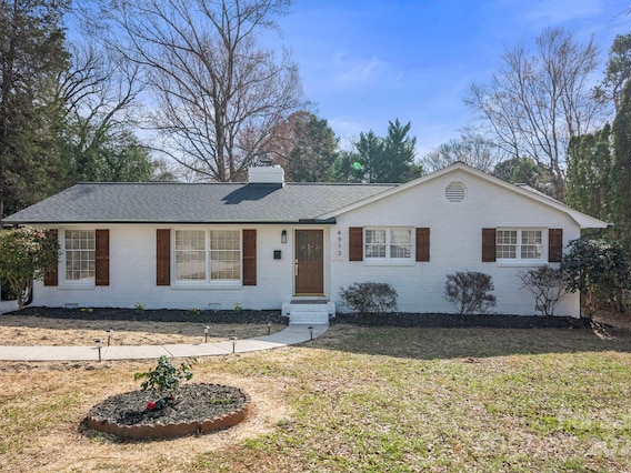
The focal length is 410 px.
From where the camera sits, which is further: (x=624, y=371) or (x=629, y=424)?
(x=624, y=371)

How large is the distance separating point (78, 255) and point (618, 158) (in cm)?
1706

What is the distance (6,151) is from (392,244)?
16.3 metres

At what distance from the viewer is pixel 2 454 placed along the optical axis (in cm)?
403

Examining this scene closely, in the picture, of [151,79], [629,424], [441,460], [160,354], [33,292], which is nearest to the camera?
[441,460]

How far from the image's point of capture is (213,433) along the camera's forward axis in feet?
14.7

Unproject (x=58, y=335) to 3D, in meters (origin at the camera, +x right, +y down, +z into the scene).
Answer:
(-5.62, 2.17, 9.01)

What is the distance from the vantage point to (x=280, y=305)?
40.0 ft

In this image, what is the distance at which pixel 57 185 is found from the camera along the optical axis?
19.6 metres

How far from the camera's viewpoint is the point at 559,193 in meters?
24.1

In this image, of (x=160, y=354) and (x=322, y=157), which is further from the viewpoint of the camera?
(x=322, y=157)

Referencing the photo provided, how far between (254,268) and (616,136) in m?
12.2

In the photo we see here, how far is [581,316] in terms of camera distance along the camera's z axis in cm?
1247

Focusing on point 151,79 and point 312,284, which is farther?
point 151,79

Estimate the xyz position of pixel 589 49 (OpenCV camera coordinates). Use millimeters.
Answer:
(14528, -9933, 21835)

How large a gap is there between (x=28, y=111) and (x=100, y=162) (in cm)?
644

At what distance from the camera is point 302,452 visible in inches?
162

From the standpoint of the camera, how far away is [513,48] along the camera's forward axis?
2353 cm

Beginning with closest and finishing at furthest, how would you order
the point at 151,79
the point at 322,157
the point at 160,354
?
1. the point at 160,354
2. the point at 151,79
3. the point at 322,157

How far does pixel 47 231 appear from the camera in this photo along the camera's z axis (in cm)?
1174

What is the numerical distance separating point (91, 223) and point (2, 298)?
5.39 metres

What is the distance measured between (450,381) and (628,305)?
38.2 feet

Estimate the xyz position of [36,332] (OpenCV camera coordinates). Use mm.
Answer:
(-6264, 2154, 9248)
